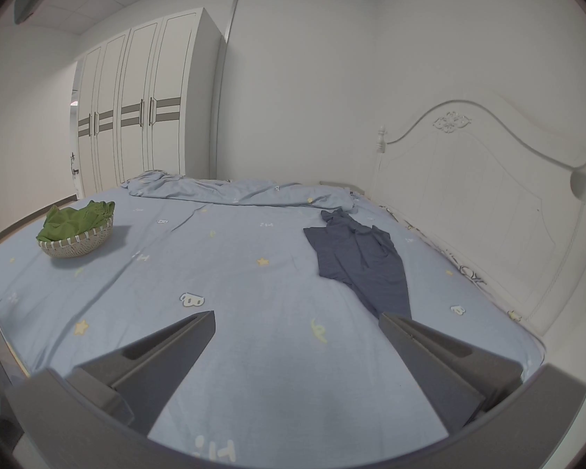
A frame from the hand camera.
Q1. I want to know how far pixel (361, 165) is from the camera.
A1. Roughly 65.9 in from the viewpoint.

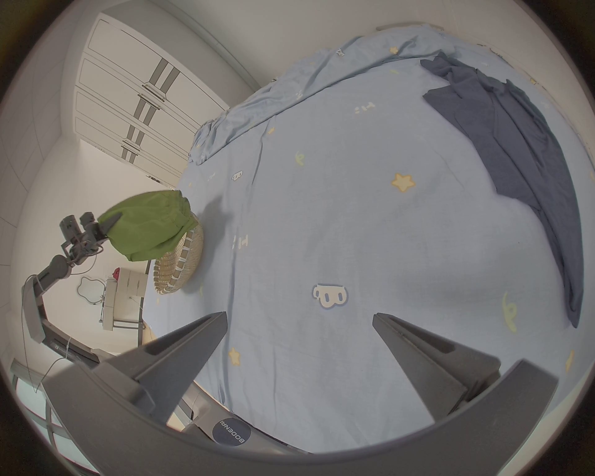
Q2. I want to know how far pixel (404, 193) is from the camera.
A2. Roughly 8.0 in from the viewpoint.

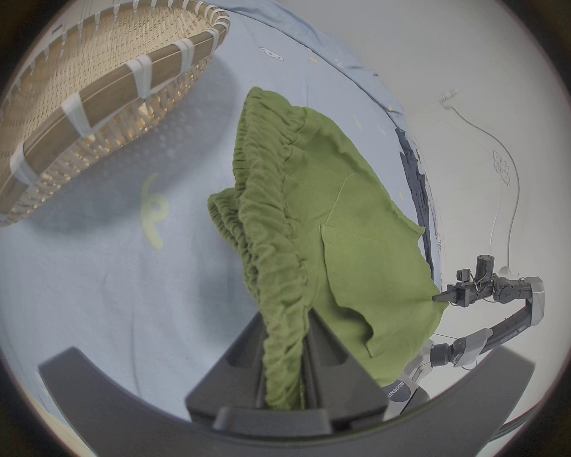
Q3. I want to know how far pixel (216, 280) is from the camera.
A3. Roughly 4.1 in from the viewpoint.

